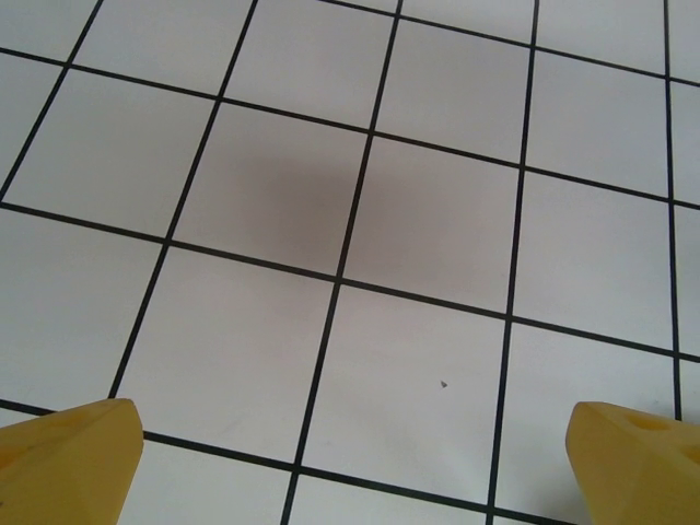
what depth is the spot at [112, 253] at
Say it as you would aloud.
two hundred forty-one millimetres
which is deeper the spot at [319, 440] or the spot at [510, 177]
the spot at [510, 177]
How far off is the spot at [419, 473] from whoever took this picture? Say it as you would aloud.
two hundred nineteen millimetres
